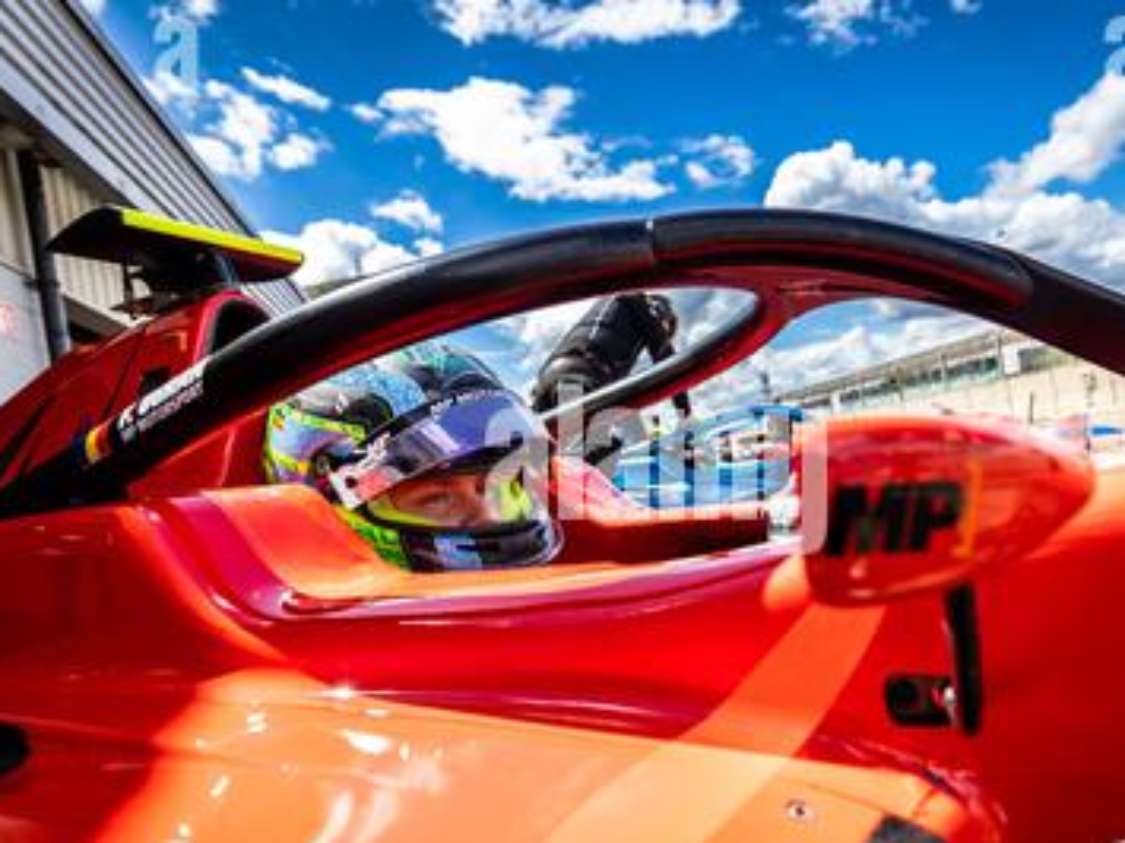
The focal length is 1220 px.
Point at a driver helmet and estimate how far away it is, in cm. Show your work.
Location: (423, 461)
Edge pixels: (280, 404), (559, 527)
Size in pixels = √((559 − 280)² + (527 − 404)²) = 305 px
Actual size ≈ 33.6 cm
Depth = focal length × actual size / size in pixels = 1220 × 33.6 / 305 = 134.4 cm
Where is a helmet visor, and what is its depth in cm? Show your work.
Location: (438, 445)
Edge pixels: (334, 483), (530, 410)
Size in pixels = √((530 − 334)² + (483 − 410)²) = 209 px
Actual size ≈ 22.2 cm
Depth = focal length × actual size / size in pixels = 1220 × 22.2 / 209 = 129.6 cm
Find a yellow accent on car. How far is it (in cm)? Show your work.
Location: (210, 236)
Edge pixels: (122, 217), (302, 258)
Size in pixels = √((302 − 122)² + (258 − 217)²) = 185 px
Actual size ≈ 22.8 cm
Depth = focal length × actual size / size in pixels = 1220 × 22.8 / 185 = 150.4 cm
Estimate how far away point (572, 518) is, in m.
1.490
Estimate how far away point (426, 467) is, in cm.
127.8
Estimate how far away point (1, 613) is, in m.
1.018
